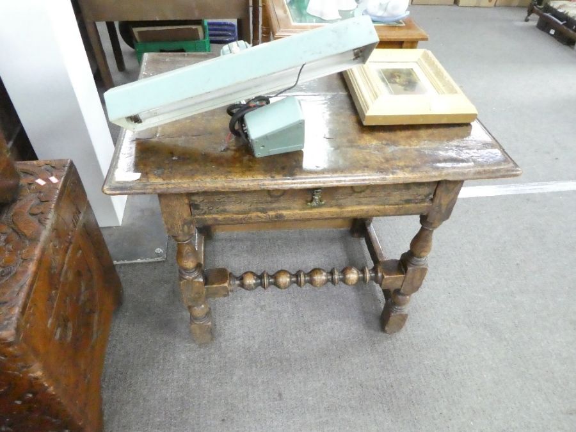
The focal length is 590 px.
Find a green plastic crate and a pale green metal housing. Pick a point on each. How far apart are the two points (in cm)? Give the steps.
Green plastic crate: pixel (175, 45), depth ≈ 205.1 cm
Pale green metal housing: pixel (240, 74), depth ≈ 92.5 cm
Gap in the image plane ≈ 49.0 cm
Depth gap = 205.1 - 92.5 = 112.6 cm
Straight-line distance = sqrt(gap in the image plane^2 + depth gap^2) = sqrt(49.0^2 + 112.6^2) = 122.8 cm
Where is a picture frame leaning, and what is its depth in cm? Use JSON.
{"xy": [406, 90], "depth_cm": 108.9}
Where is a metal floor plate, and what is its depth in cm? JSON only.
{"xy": [138, 232], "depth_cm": 153.4}
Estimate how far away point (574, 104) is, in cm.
225.5
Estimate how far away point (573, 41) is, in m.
2.772
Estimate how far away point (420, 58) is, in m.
1.195
